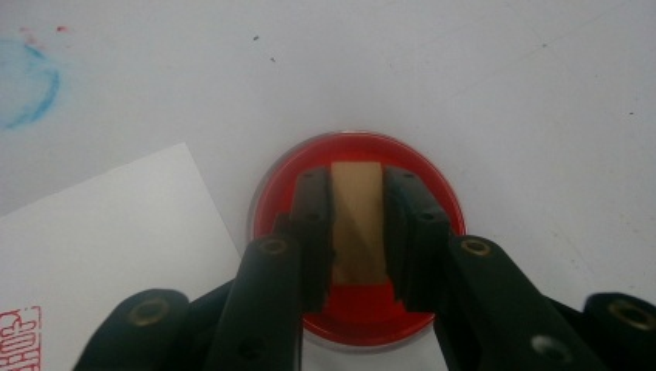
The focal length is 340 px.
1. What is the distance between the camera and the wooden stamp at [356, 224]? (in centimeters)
9.6 centimeters
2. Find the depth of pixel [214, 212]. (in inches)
5.2 inches
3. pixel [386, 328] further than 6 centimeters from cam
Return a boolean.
true
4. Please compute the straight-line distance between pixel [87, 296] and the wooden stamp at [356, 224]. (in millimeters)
99 millimeters
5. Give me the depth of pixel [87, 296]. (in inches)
4.6 inches
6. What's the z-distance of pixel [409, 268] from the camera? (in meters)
0.079 meters
